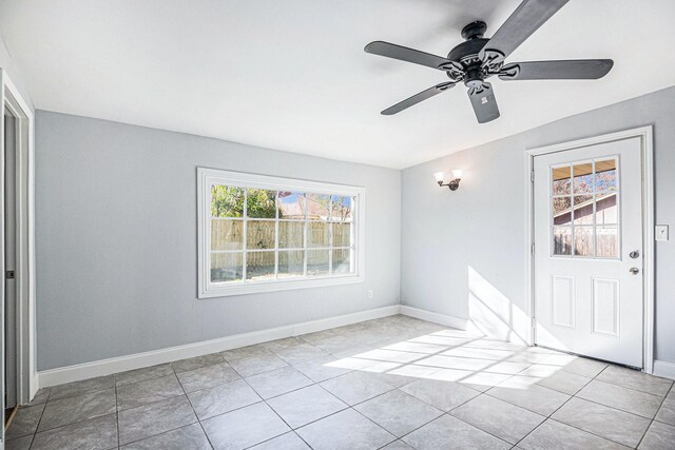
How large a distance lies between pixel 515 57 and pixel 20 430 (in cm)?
409

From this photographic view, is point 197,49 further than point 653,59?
No

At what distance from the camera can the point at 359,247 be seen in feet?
15.7

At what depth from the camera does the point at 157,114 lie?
9.70 ft

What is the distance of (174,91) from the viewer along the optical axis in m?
2.63

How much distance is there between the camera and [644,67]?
106 inches

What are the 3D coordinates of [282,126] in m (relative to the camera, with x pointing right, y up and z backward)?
(-0.54, 0.95, -3.38)

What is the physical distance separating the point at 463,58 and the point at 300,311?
3.19 m

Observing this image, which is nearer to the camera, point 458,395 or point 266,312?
point 458,395

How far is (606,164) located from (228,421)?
3.91 m

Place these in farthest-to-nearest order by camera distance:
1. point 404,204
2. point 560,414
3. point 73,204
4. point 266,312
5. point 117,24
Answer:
point 404,204 → point 266,312 → point 73,204 → point 560,414 → point 117,24

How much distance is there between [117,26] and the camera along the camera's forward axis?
1920 mm

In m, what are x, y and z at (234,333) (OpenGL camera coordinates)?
(-1.08, -1.14, -3.68)

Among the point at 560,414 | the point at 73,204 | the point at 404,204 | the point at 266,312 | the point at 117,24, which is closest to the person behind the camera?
the point at 117,24

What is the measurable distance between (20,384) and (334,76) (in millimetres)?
3145

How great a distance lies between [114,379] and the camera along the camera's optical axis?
2.89 meters

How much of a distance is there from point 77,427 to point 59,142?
2120mm

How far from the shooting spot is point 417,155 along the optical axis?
4590 mm

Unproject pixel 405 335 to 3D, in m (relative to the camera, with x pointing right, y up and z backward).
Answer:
(0.81, -1.31, -4.14)

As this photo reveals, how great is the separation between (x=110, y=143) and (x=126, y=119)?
25 centimetres

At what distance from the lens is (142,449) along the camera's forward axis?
6.57 feet

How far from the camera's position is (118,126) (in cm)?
306

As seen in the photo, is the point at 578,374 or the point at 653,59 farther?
the point at 578,374
